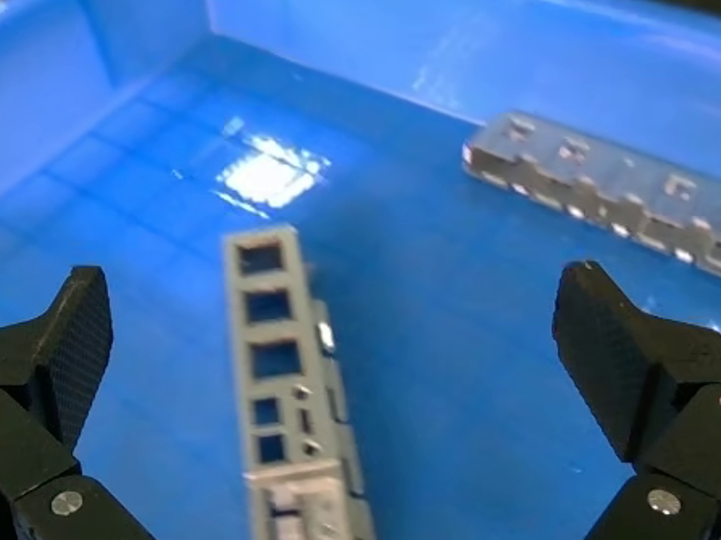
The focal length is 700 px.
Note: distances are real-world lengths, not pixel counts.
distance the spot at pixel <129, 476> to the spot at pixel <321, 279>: 10 cm
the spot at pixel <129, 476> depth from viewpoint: 22 cm
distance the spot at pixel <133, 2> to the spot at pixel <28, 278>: 14 cm
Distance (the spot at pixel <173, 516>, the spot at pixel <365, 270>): 11 cm
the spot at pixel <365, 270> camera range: 27 cm
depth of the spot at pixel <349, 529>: 19 cm
